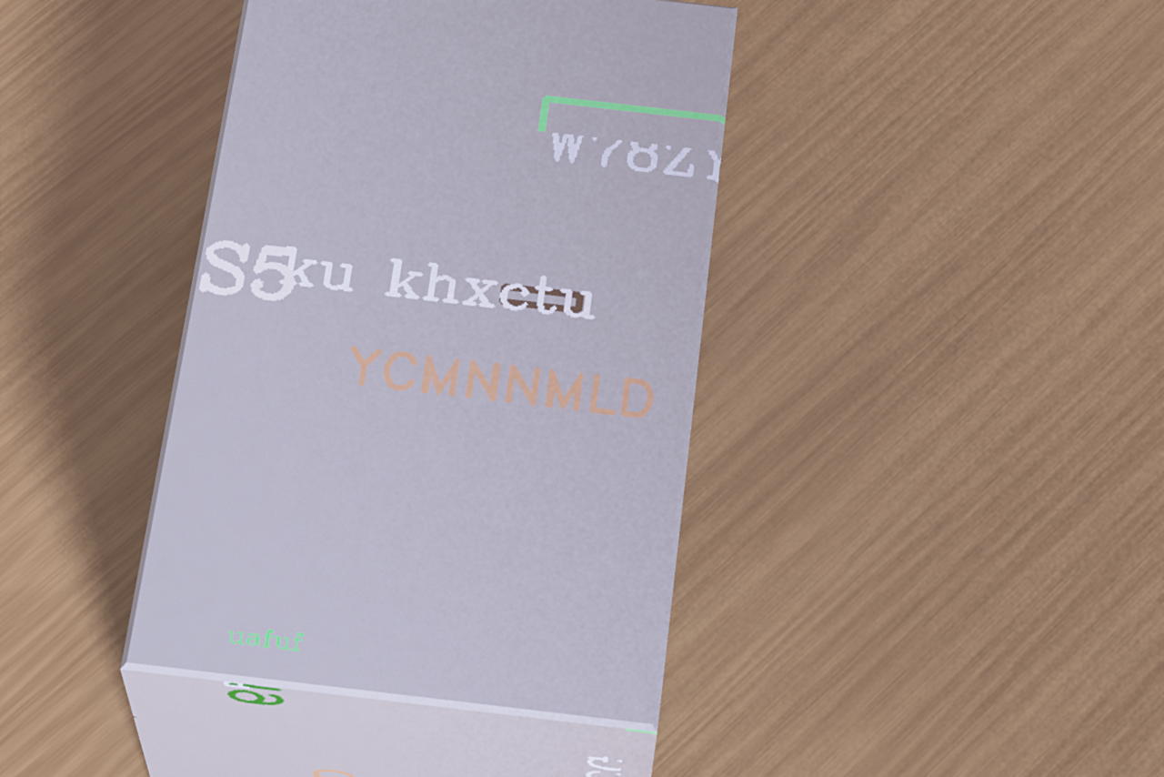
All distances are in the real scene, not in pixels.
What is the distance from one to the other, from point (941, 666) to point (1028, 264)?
74 mm

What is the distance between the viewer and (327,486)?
0.48m

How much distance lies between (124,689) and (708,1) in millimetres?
159

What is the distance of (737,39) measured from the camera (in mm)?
584

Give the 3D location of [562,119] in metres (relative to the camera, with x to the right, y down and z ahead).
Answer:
(-0.003, -0.040, 0.502)

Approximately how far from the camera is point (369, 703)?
465mm

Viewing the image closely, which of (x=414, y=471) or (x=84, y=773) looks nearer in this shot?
(x=414, y=471)

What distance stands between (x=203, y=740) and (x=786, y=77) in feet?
0.55

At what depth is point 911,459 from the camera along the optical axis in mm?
551

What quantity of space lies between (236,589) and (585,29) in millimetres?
103

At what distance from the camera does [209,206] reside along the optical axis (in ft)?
1.62

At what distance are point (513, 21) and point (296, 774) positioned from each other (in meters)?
0.12

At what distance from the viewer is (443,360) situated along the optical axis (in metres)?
0.48

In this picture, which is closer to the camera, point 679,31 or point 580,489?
point 580,489

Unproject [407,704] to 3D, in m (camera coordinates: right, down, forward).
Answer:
(-0.024, 0.043, 0.463)

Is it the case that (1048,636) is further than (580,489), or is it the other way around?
(1048,636)

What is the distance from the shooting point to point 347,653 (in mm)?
465

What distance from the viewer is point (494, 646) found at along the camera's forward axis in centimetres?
46.6

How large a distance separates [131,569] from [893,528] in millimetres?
123

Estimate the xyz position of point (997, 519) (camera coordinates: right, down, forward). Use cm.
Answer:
(6.7, 2.1, 54.6)

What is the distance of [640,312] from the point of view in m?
0.49
